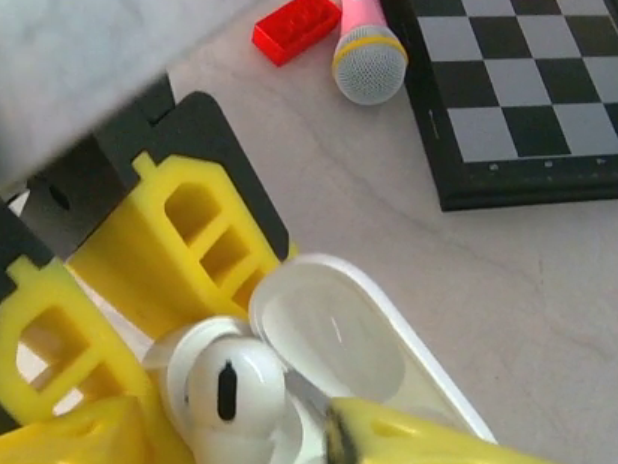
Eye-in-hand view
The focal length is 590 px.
Tell me how much farther the gripper must advance to line up with the pink toy microphone. [centimetres]
33.9 centimeters
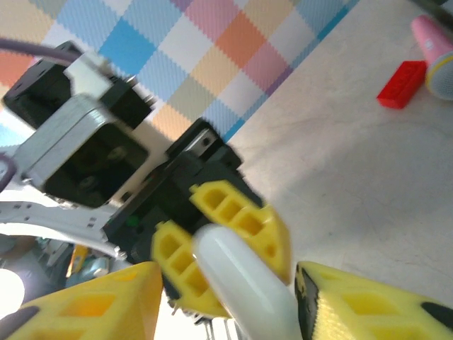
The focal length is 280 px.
Tell me how much farther the gripper must advance to line up with the pink toy microphone at column 436, row 46. [centimetres]
30.9 centimeters
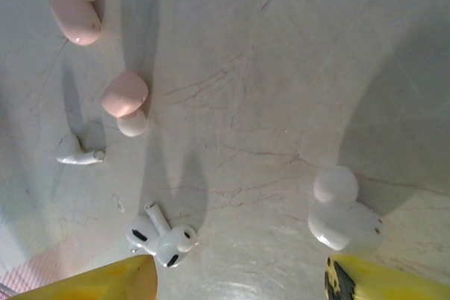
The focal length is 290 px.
Tell me how much farther the gripper must advance to line up with the white earbud at column 70, row 154. [centimetres]
7.8 centimeters
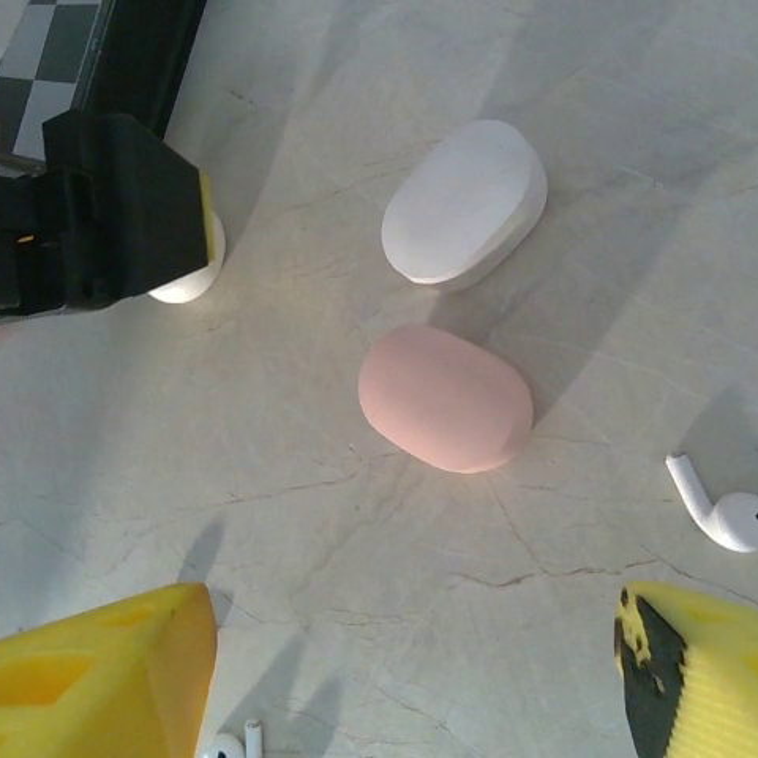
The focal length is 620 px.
Tell me how much farther the gripper must advance to line up with the pink case at column 447, row 401. [centimetres]
10.5 centimeters
